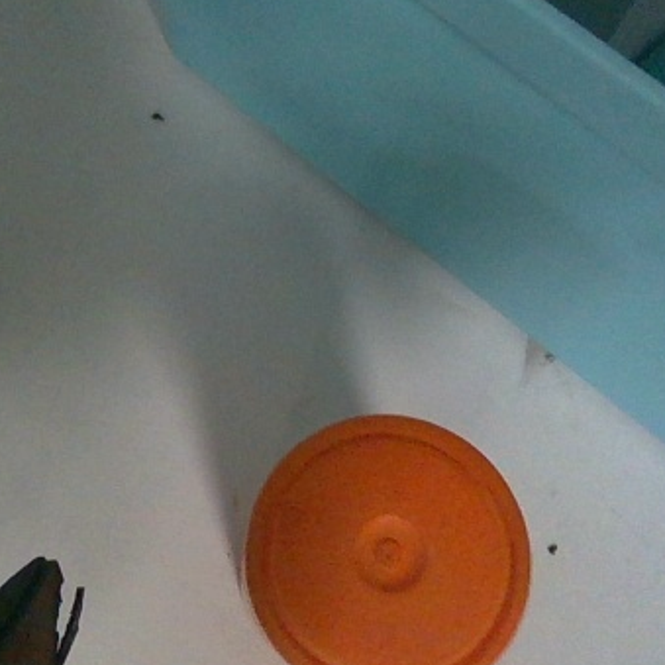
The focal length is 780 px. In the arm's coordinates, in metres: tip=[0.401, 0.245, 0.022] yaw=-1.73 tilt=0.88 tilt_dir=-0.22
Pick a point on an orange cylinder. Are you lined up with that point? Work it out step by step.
Orange cylinder: at (389, 556)
Where the gripper would land if it went straight down: (322, 582)
Gap right in the image ≈ 0.011 m
Gap up in the image ≈ 0.004 m
Image right, in the arm's axes = (cos(yaw), sin(yaw)) = (cos(-1.73), sin(-1.73)) = (-0.159, -0.987)
Image up, in the arm's axes = (-sin(yaw), cos(yaw)) = (0.987, -0.159)
Move = gap right * image right + gap up * image up = 0.011 * (-0.159, -0.987) + 0.004 * (0.987, -0.159) = (0.002, -0.011) m
Goal = tip + move = (0.401, 0.245) + (0.002, -0.011) = (0.403, 0.234) m
Distance to move = sqrt(0.002^2 + (-0.011)^2) = 0.011 m
Lined up (within 0.02 m)? 0.011 < 0.02, so yes
